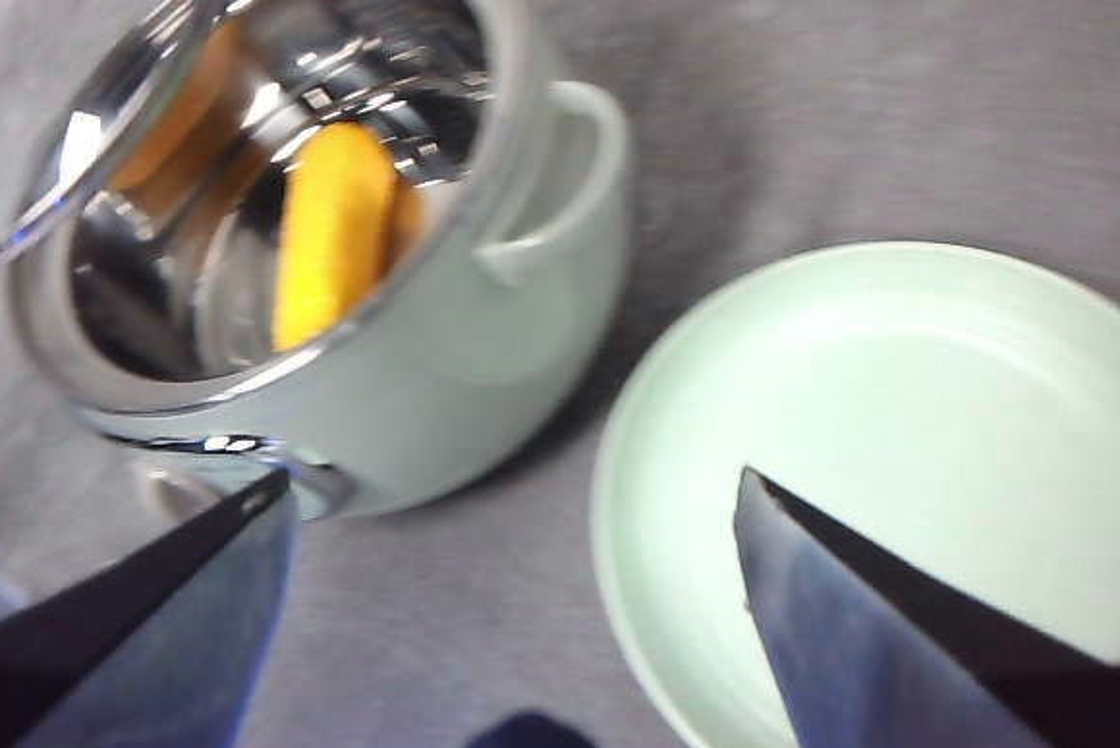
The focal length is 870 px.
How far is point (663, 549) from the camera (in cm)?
32.9
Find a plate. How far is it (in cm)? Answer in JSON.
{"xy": [889, 480], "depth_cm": 31.0}
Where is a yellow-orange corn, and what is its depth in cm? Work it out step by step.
Pixel: (333, 229)
Edges: (281, 231), (389, 248)
Span in the image = sqrt((389 - 281)^2 + (248 - 231)^2) = 109 px
Actual span: about 4.7 cm
Depth = focal length * actual span / span in the image = 870 * 4.7 / 109 = 37.5 cm
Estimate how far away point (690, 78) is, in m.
0.442
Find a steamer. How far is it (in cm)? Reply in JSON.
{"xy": [445, 345], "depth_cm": 29.5}
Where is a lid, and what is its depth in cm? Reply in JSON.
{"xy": [68, 113], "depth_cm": 40.4}
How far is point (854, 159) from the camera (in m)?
0.381
